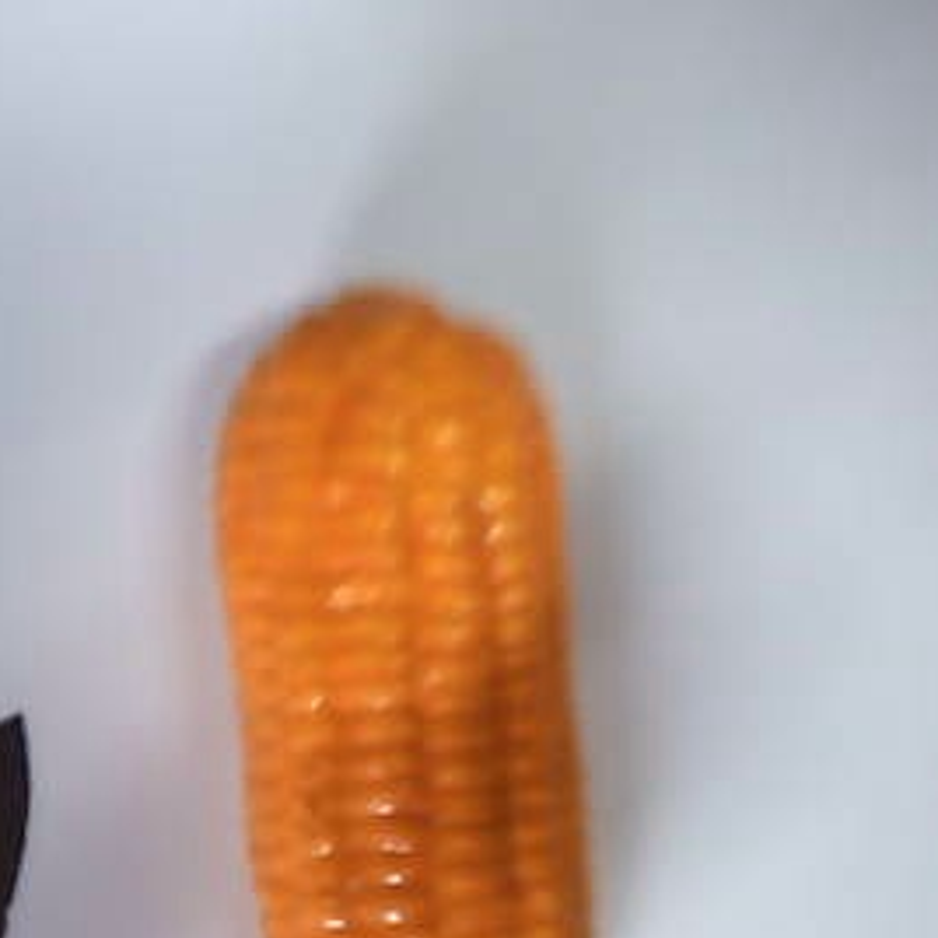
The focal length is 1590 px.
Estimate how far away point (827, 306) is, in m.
0.28
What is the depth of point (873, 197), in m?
0.28
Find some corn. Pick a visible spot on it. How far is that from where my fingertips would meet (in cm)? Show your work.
Where the fingertips would meet: pixel (505, 767), depth ≈ 13.3 cm
Corn: pixel (404, 764), depth ≈ 19.6 cm
Forward = object depth − fingertip depth = 19.6 − 13.3 = 6.3 cm
Right of the fingertips ≈ -1.3 cm
Down from the fingertips ≈ 1.2 cm
Total distance = √(forward² + right² + down²) = √(6.3² + (-1.3)² + 1.2²) = 6.5 cm
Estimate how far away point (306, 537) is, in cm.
20.4
